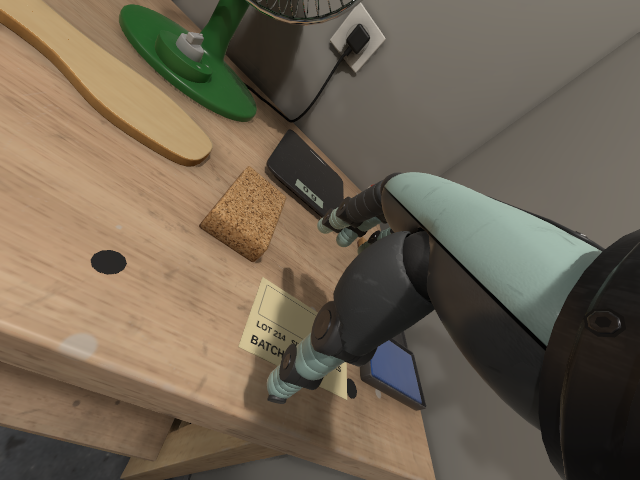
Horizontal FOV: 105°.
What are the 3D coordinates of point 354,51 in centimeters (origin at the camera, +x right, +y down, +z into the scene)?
(7.1, -39.0, 51.1)

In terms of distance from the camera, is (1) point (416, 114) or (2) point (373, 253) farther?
(1) point (416, 114)

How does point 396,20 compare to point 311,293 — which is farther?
point 396,20

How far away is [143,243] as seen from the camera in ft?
0.615

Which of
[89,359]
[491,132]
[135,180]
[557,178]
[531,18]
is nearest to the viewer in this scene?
[89,359]

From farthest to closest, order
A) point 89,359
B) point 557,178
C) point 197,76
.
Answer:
1. point 557,178
2. point 197,76
3. point 89,359

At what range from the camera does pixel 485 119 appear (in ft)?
1.963

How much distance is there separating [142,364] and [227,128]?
1.099 ft

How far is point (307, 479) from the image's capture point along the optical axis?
1.444 feet

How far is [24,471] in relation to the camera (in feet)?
1.923

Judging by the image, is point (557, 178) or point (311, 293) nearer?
point (311, 293)

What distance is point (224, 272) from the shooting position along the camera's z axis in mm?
225

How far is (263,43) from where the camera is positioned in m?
0.539

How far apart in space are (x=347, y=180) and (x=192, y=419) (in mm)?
611

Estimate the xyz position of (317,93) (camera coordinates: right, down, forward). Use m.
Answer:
(-0.006, -0.350, 0.589)

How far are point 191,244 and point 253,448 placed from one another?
14.51 inches

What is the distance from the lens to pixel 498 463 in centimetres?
28.0

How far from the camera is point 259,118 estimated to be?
19.11 inches

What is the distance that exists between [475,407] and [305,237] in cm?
32.1

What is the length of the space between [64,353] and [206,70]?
372 millimetres

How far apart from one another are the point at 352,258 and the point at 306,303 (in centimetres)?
17.2

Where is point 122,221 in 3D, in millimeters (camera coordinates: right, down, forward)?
(-148, -14, 185)

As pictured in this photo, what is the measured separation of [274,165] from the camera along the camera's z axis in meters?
0.377
